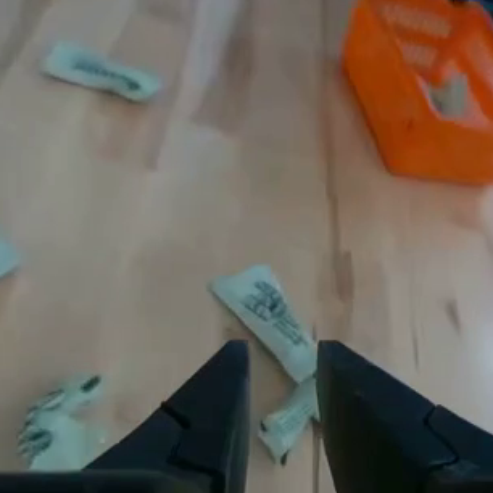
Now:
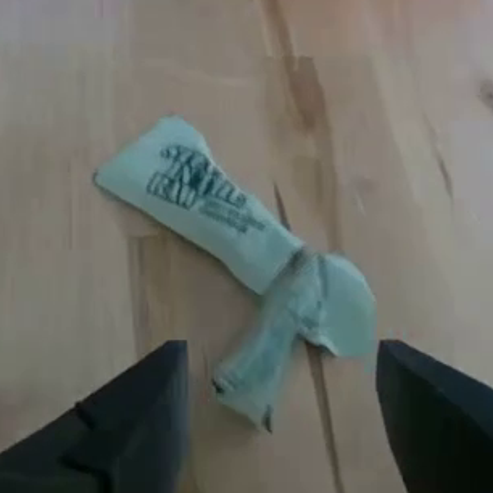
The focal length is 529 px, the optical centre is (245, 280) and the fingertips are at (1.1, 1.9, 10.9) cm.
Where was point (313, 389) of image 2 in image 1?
[312, 452]
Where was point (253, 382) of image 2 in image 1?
[285, 429]
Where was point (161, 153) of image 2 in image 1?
[255, 285]
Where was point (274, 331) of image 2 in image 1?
[303, 405]
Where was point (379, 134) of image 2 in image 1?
[381, 313]
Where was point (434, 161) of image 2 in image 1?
[411, 340]
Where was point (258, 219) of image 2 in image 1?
[305, 340]
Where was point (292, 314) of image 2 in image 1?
[314, 400]
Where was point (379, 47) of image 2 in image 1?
[391, 259]
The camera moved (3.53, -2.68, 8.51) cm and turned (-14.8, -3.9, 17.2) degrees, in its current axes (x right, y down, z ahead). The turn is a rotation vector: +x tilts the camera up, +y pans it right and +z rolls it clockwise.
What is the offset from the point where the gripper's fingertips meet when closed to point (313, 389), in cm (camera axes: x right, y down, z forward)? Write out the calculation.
Match in image 1: (312, 452)
Lens distortion: small
Corrected for the turn = (312, 452) rotated by (14.8, 3.9, -17.2) degrees = (372, 281)
Shift in y = 281 - 389 = -108 px
Pixels from centre = 281 - 280 = 1 px
Depth = (focal length * move down - pixels from centre * move ahead) / shift = (529 * (-2.68) - 1 * 8.51) / (-108) = (-1417.72 - 8.51) / (-108) = -1426.23 / (-108) = 13.2 cm
Right of the camera = (x - centre x) * depth / focal length = (313 - 245) * 13.2 / 529 = 1.7 cm
Down from the camera = (y - centre y) * depth / focal length = (389 - 280) * 13.2 / 529 = 2.7 cm
Offset = (right, down, depth) - fingertips = (1.7, 2.7, 13.2) - (1.1, 1.9, 10.9) = (0.6, 0.8, 2.3) cm
Between the fingers? no
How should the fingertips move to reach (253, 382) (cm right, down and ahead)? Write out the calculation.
Match in image 1: (285, 429)
Lens distortion: small
Corrected for the turn = (285, 429) rotated by (14.8, 3.9, -17.2) degrees = (340, 268)
Shift in y = 268 - 382 = -114 px
Pixels from centre = 268 - 280 = -12 px
Depth = (focal length * move down - pixels from centre * move ahead) / shift = (529 * (-2.68) - (-12) * 8.51) / (-114) = (-1417.72 - (-102.12)) / (-114) = -1315.6 / (-114) = 11.5 cm
Right of the camera = (x - centre x) * depth / focal length = (253 - 245) * 11.5 / 529 = 0.2 cm
Down from the camera = (y - centre y) * depth / focal length = (382 - 280) * 11.5 / 529 = 2.2 cm
Offset = (right, down, depth) - fingertips = (0.2, 2.2, 11.5) - (1.1, 1.9, 10.9) = (-0.9, 0.3, 0.6) cm
Between the fingers? maybe
